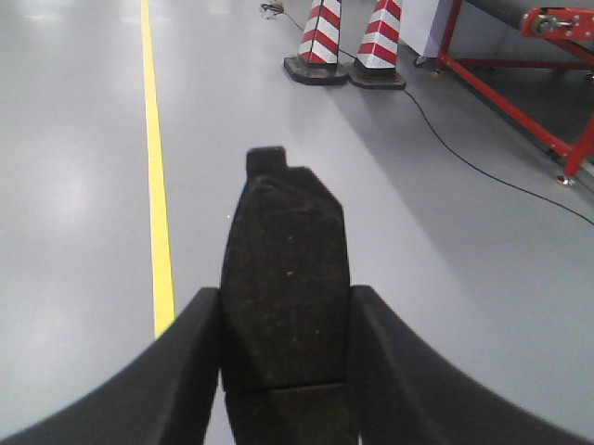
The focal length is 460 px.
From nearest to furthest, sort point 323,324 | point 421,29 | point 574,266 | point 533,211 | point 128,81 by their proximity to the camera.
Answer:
point 323,324, point 574,266, point 533,211, point 128,81, point 421,29

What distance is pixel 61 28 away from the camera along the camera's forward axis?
301.5 cm

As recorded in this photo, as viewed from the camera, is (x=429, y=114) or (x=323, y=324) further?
(x=429, y=114)

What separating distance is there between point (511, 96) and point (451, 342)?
2.213m

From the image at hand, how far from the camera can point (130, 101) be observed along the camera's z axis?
2.342m

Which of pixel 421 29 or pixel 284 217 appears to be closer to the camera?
pixel 284 217

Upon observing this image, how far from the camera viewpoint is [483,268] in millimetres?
1696

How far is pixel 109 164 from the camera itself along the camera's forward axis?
188.8 cm

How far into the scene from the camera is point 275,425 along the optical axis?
129 millimetres

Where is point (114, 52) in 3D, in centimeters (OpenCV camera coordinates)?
(-104.5, -92.6, 281.2)

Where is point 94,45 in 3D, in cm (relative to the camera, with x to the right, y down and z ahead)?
(-118.6, -98.0, 285.4)

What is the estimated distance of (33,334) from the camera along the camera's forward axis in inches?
48.63

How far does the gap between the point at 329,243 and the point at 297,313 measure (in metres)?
0.021

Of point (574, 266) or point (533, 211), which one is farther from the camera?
point (533, 211)

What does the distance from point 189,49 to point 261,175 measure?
312.1 cm

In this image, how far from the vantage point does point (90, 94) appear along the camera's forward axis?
2.353 meters

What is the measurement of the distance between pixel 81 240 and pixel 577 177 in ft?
7.563

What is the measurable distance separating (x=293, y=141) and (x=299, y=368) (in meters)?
2.154

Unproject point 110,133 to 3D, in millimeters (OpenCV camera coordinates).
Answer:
(-788, -314, 2074)

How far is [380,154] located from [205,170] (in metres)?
0.883

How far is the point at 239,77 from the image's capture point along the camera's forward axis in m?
2.774

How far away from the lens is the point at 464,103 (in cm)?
290.1

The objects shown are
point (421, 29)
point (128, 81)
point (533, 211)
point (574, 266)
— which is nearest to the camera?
point (574, 266)
